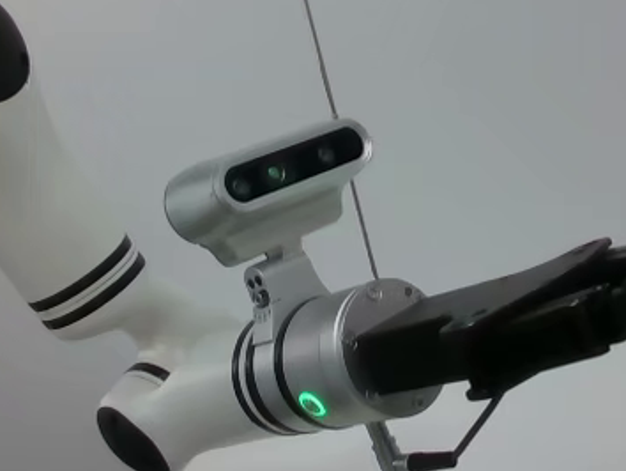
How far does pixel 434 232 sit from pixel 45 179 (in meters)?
0.45

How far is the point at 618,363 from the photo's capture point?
73.4 centimetres

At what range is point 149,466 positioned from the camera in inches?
21.80

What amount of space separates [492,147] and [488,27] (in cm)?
10.1

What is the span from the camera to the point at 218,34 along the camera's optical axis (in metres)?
0.86

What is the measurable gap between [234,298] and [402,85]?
0.22 m

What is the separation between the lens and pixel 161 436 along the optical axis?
0.54 meters

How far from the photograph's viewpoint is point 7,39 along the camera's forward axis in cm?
49.9

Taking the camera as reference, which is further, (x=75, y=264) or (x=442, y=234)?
(x=442, y=234)

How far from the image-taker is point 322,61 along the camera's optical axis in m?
0.87

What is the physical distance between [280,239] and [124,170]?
372 mm

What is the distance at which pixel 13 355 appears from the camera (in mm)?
875

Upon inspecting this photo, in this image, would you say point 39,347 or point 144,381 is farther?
point 39,347

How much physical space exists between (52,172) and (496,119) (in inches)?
18.51

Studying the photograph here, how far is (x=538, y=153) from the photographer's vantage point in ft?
2.96

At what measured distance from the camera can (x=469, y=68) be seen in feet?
2.90

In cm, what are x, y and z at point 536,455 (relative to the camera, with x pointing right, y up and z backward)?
(13.0, -12.8, -62.6)

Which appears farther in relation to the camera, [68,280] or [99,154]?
[99,154]

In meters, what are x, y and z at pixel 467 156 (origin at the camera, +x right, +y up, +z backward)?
(0.131, 0.066, -0.895)

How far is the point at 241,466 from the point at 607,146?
41.4 cm

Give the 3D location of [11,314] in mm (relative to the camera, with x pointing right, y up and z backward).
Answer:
(-236, -61, -870)
